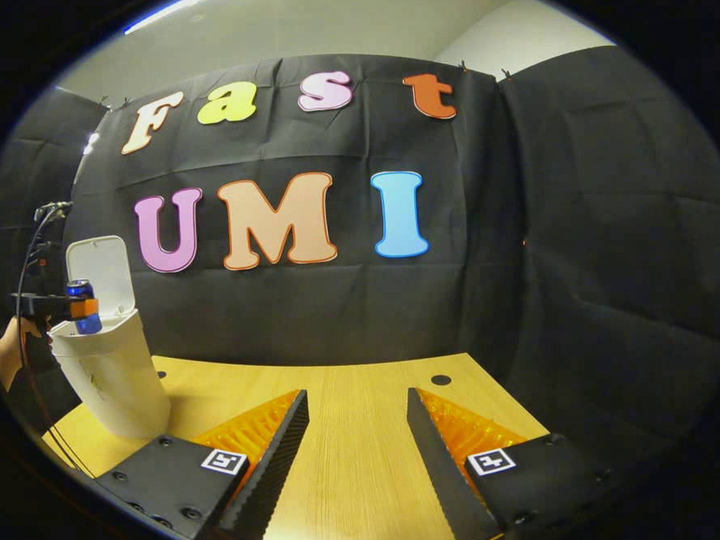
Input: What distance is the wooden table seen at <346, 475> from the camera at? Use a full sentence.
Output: In this image, the depth of the wooden table seen at <346, 475> is roughly 31.7 cm.
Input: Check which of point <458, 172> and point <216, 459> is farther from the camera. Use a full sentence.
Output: For point <458, 172> versus point <216, 459>, the deeper object is point <458, 172>.
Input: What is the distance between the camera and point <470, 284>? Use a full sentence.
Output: In this image, the depth of point <470, 284> is roughly 83.0 cm.
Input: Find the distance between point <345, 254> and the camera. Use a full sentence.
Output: In this image, the depth of point <345, 254> is roughly 77.7 cm.
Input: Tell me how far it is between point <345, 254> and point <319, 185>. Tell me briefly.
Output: Straight-line distance, point <345, 254> to point <319, 185>: 24.9 cm.
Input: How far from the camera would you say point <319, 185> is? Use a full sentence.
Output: Point <319, 185> appears at a camera distance of 75.9 cm.
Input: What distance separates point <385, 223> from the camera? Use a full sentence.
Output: The depth at point <385, 223> is 78.5 cm.
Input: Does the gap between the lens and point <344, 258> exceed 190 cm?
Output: no
